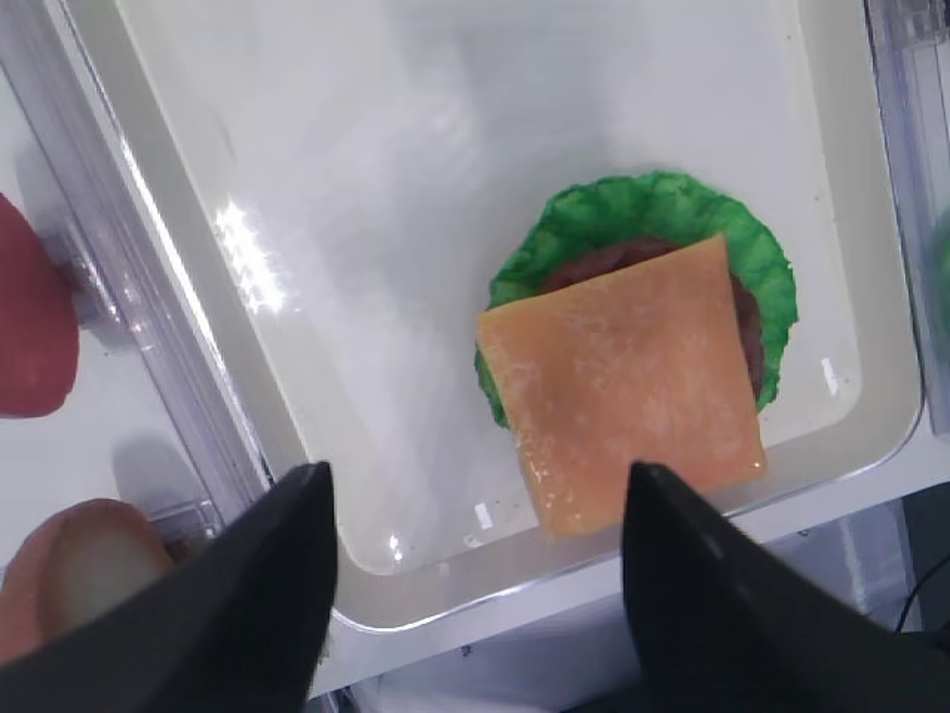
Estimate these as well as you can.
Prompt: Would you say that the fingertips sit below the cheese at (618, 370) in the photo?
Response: Yes.

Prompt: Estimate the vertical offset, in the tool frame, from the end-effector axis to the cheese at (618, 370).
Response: Down 33 mm.

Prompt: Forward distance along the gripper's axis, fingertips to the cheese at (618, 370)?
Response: 117 mm.

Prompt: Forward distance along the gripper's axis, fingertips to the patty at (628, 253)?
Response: 131 mm.

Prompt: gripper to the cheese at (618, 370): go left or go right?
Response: Right.

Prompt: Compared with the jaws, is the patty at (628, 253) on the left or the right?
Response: Right.

